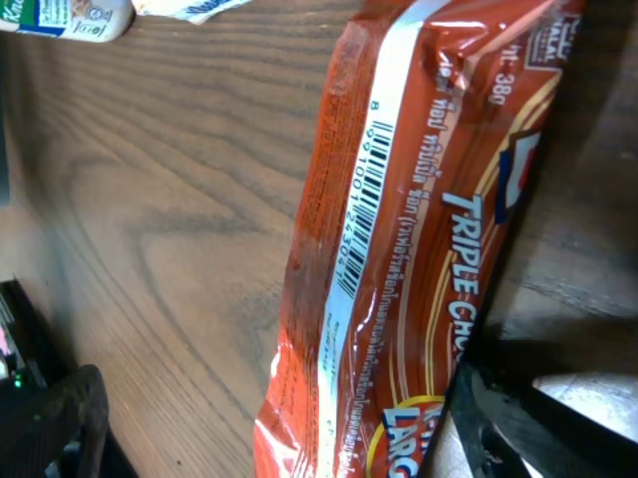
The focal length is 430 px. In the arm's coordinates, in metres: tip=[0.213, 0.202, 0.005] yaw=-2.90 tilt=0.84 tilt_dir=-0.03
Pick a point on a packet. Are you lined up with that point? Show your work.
Packet: at (443, 80)
Going straight down, the gripper lands at: (298, 384)
Gap right in the picture: about 0.028 m
Gap up in the picture: about 0.064 m
Picture right, in the arm's axes = (cos(yaw), sin(yaw)) = (cos(-2.90), sin(-2.90)) = (-0.971, -0.239)
Picture up, in the arm's axes = (-sin(yaw), cos(yaw)) = (0.239, -0.971)
Move = gap right * picture right + gap up * picture up = 0.028 * (-0.971, -0.239) + 0.064 * (0.239, -0.971) = (-0.012, -0.069) m
Target = tip + move = (0.213, 0.202) + (-0.012, -0.069) = (0.201, 0.133) m
Distance to move = sqrt((-0.012)^2 + (-0.069)^2) = 0.070 m
Lined up (within 0.02 m)? 0.070 >= 0.02, so no
